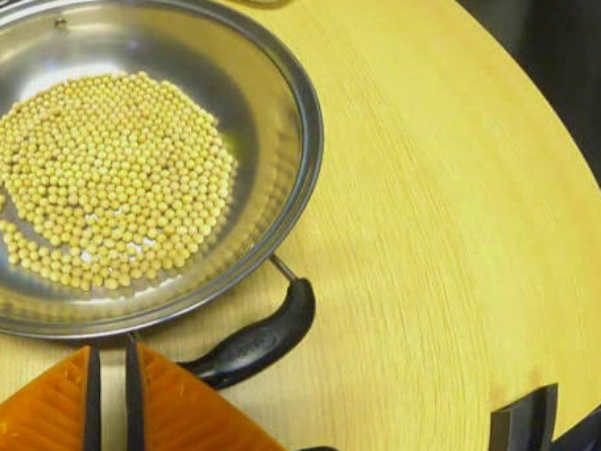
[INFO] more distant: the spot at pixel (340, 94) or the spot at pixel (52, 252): the spot at pixel (340, 94)
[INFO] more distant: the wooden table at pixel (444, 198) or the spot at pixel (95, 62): the wooden table at pixel (444, 198)
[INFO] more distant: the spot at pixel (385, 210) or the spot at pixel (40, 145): the spot at pixel (385, 210)
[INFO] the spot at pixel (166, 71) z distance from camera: 27 centimeters
